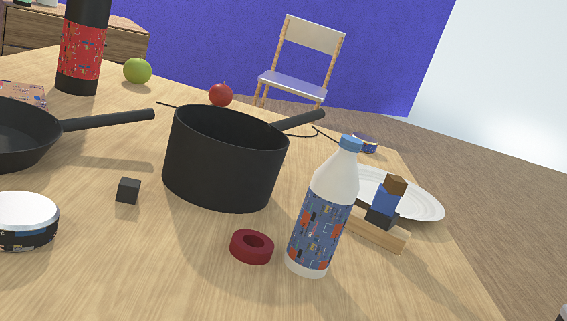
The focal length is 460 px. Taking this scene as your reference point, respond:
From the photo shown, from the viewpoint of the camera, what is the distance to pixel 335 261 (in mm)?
701

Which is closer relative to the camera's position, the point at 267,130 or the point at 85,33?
the point at 267,130

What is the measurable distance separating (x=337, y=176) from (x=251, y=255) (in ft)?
0.513

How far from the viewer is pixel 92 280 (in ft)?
1.644

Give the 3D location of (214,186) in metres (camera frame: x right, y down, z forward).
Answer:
(-0.107, 0.040, 0.713)

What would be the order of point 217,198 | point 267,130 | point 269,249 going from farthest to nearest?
point 267,130, point 217,198, point 269,249

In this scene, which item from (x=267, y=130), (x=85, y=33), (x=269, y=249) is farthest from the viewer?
(x=85, y=33)

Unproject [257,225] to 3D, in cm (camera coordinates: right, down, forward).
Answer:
(-4.2, 10.3, 72.8)

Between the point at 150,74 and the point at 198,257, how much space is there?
0.775 m

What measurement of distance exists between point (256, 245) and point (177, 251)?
0.117 meters

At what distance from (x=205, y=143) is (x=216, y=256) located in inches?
6.86

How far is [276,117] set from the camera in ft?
4.539

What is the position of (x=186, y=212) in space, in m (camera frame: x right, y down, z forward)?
(-0.147, 0.079, 0.696)

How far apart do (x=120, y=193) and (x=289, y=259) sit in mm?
259

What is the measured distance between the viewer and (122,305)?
1.574 ft

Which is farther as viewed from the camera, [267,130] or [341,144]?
[267,130]

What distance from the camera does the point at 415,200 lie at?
41.40 inches

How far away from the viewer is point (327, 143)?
1.293m

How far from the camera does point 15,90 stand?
91.0 cm

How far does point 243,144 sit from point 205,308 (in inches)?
16.63

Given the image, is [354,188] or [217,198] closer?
[354,188]

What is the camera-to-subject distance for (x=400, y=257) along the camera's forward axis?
30.62 inches

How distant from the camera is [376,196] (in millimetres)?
783
